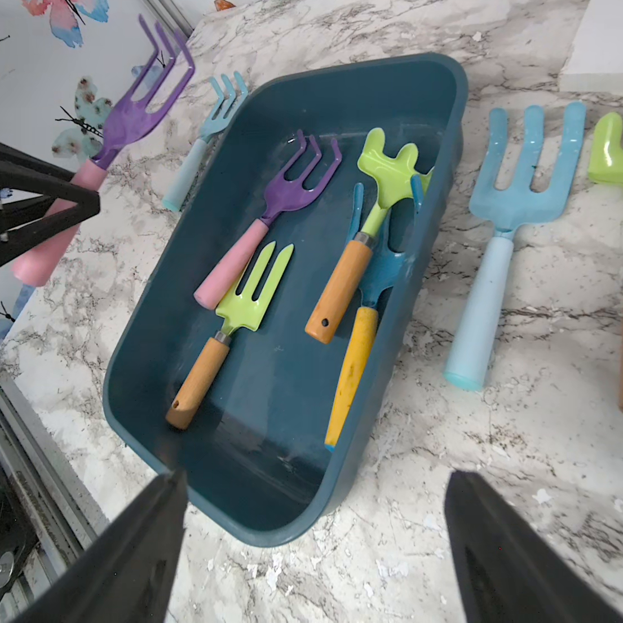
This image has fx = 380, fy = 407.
Prompt: Is the green fork at pixel 240,311 less than 50 cm from where the fingers end? Write 1 for yes and 0 for no.
Response: 1

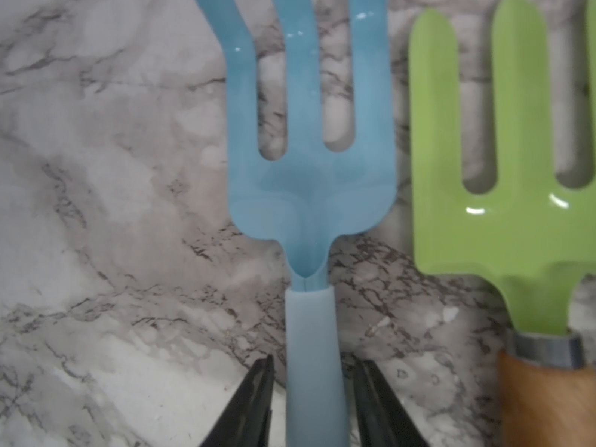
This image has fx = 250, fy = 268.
Prompt: Is the blue fork less than 2.6 cm from where the fingers end? Write 1 for yes and 0 for no.
Response: 0

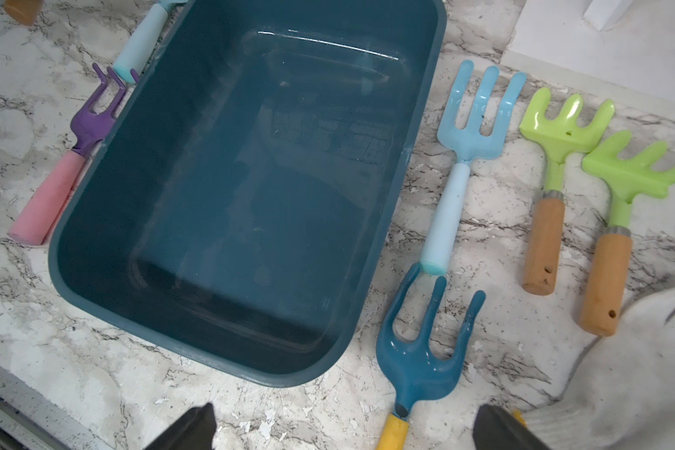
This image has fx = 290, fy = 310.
Prompt: Is the white glove less than 11 cm from where the fingers end? Write 1 for yes and 0 for no.
Response: 0

